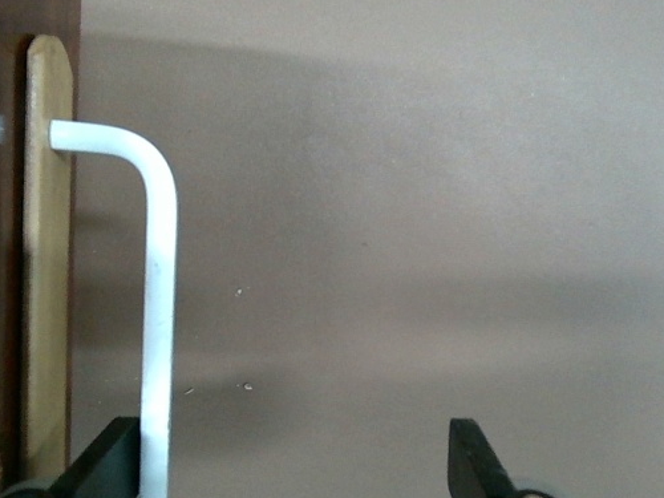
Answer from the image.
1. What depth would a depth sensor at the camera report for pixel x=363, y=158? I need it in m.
0.294 m
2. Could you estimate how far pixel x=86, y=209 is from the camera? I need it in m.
0.270 m
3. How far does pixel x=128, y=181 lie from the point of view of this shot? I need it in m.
0.273 m
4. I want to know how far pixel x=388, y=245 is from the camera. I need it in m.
0.300 m
